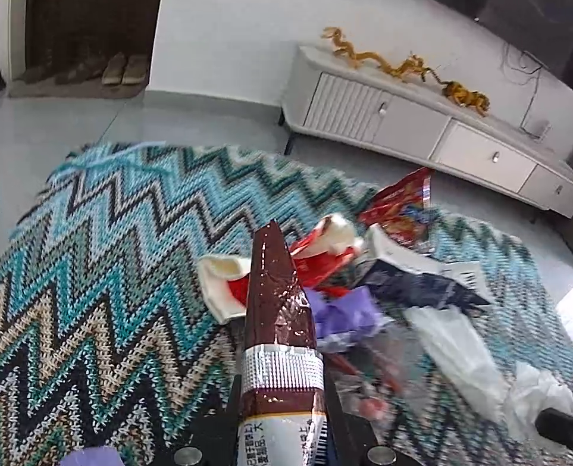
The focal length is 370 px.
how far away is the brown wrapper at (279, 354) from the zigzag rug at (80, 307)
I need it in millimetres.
~176 mm
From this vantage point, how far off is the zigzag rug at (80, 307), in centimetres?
~20.9 cm
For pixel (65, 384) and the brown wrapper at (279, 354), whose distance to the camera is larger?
Pixel (65, 384)
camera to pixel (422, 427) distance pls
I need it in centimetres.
~21.2 cm
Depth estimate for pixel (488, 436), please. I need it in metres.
~0.215 m
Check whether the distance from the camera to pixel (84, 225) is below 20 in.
Yes
